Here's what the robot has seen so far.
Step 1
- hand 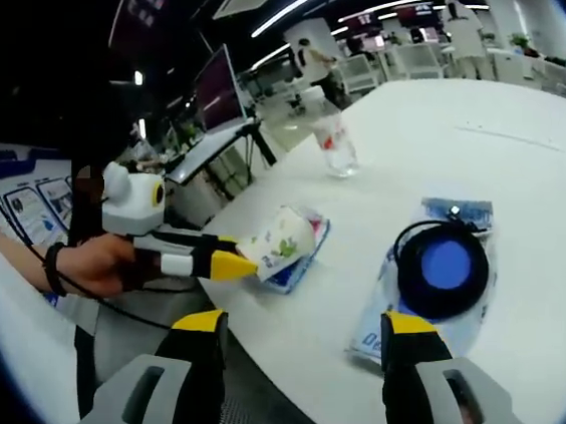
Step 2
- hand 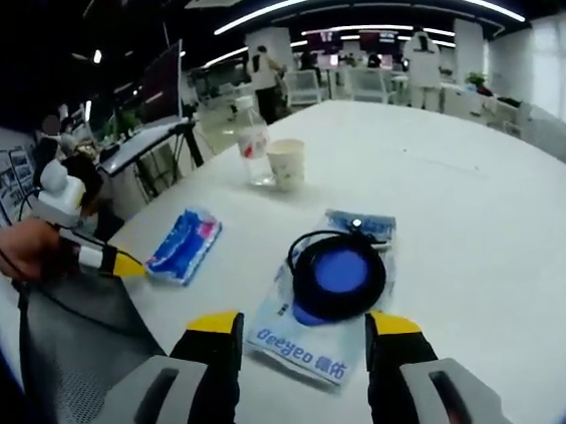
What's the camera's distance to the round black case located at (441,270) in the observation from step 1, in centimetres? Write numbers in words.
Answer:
sixteen centimetres
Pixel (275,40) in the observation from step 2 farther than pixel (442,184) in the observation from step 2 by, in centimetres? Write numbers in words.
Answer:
three hundred forty-five centimetres
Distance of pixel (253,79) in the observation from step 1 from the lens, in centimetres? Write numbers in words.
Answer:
four hundred eighteen centimetres
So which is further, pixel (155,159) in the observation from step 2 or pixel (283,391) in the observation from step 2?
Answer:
pixel (155,159) in the observation from step 2
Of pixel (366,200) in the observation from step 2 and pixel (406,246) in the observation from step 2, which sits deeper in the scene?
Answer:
pixel (366,200) in the observation from step 2
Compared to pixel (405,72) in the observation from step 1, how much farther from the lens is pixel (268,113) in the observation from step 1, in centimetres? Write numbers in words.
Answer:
two hundred forty centimetres
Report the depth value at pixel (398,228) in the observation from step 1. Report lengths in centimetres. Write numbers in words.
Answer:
twenty-five centimetres
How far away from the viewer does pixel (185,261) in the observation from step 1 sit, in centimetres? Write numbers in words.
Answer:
eighteen centimetres
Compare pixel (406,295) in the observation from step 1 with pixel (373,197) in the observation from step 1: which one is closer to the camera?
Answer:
pixel (406,295) in the observation from step 1
